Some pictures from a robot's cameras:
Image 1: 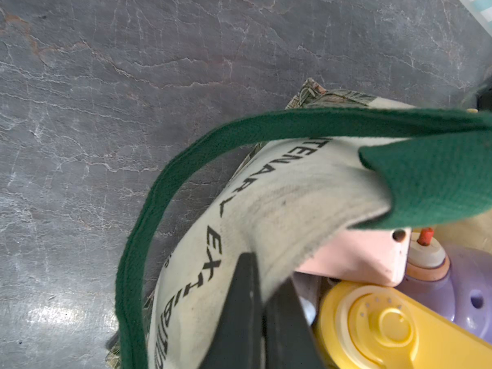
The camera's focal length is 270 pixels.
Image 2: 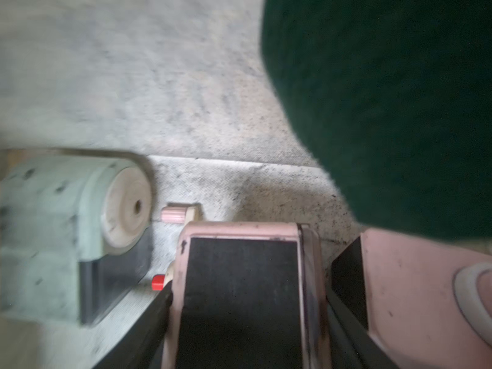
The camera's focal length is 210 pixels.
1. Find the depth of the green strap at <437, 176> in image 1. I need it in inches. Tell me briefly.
3.1 inches.
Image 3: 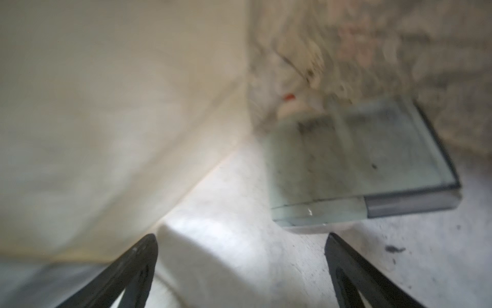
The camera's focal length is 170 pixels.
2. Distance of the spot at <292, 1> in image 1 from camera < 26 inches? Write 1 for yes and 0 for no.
1
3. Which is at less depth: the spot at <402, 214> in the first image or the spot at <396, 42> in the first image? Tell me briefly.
The spot at <402, 214> in the first image is closest.
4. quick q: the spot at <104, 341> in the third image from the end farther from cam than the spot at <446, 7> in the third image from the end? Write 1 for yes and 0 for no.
0
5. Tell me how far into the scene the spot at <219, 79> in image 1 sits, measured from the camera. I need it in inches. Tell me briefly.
12.0 inches or so.
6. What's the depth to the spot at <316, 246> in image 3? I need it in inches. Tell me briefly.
5.8 inches from the camera.
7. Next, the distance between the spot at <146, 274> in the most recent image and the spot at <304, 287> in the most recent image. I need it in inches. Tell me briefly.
Roughly 4.4 inches in a straight line.
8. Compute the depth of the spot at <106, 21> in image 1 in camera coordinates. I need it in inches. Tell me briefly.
The spot at <106, 21> in image 1 sits about 10.3 inches away.
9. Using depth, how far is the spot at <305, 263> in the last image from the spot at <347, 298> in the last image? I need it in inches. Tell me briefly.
2.5 inches
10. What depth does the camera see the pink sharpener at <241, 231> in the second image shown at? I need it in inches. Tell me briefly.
I'd say 3.0 inches.
